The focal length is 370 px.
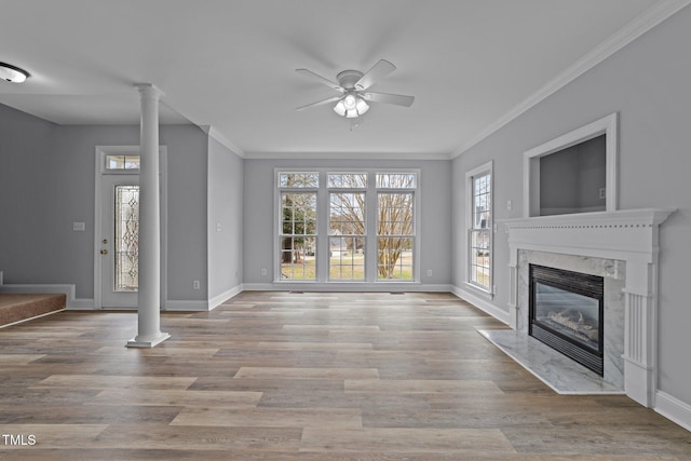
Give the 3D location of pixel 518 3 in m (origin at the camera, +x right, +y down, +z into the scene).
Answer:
(1.11, -1.45, 2.34)

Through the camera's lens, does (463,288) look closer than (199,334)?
No

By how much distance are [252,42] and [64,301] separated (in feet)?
16.1

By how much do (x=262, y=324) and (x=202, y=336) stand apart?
75 cm

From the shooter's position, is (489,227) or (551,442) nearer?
(551,442)

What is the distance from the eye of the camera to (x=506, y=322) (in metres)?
4.61

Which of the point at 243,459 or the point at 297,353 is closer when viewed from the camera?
the point at 243,459

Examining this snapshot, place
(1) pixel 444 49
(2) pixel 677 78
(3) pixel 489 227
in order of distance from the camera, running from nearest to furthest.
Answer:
(2) pixel 677 78 → (1) pixel 444 49 → (3) pixel 489 227

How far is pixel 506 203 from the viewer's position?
4660 mm

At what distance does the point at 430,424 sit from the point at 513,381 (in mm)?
1015

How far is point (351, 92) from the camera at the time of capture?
3467mm

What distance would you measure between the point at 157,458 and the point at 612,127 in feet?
12.1

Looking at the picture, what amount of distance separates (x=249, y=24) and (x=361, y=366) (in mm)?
2805

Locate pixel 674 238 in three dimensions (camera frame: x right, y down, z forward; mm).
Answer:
(2040, 47, 2279)

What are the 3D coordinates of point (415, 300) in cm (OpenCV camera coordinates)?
(116, 117, 612)

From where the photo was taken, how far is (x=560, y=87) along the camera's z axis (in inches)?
137

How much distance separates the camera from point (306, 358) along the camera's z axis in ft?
11.0

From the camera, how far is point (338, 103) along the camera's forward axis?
12.0ft

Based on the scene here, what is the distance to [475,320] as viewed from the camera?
480cm

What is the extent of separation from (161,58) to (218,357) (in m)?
2.68

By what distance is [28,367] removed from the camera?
311 cm

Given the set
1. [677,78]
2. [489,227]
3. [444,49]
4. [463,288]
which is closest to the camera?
[677,78]

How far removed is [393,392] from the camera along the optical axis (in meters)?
2.66
